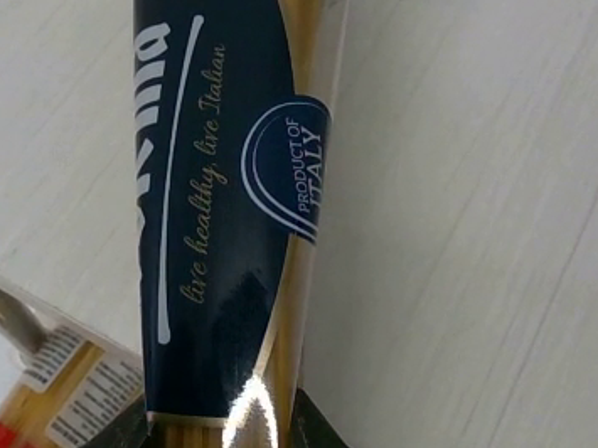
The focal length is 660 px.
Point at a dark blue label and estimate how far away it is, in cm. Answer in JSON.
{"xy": [231, 147], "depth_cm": 12.9}
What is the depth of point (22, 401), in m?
0.423
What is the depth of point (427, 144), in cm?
21.2
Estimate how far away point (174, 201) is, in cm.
12.8
